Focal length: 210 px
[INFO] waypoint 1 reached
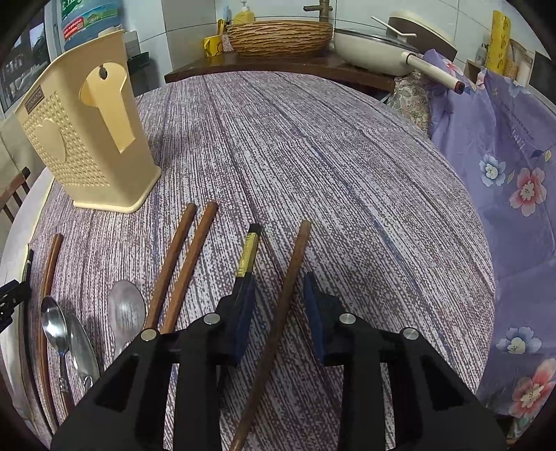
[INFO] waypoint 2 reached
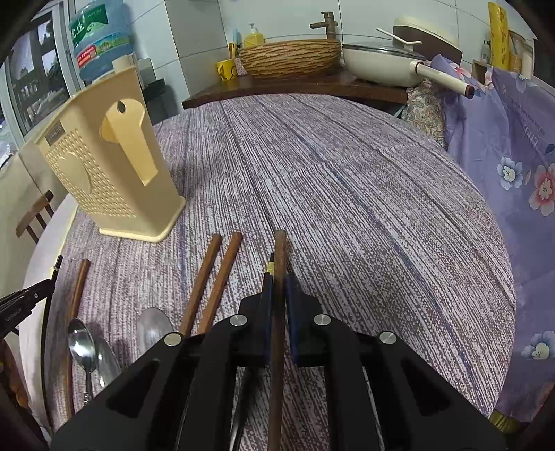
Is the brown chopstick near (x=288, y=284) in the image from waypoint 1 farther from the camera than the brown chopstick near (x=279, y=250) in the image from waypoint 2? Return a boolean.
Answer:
False
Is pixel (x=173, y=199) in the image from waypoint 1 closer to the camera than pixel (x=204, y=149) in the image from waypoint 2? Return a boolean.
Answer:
True
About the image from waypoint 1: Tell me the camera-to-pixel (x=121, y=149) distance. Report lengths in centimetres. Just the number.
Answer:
13.3
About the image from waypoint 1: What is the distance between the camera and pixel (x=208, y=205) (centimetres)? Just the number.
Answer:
16.0
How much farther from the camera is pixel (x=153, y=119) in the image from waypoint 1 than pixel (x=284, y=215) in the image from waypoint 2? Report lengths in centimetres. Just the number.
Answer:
9.8
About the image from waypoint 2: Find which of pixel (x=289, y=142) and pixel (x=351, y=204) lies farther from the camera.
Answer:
pixel (x=289, y=142)
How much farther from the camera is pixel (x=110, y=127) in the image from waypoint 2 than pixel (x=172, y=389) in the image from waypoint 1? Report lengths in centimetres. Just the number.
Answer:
6.6
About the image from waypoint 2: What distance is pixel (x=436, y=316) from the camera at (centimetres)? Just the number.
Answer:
10.6
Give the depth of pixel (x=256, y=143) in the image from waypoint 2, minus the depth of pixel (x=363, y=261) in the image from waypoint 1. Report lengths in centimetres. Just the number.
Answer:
14.8
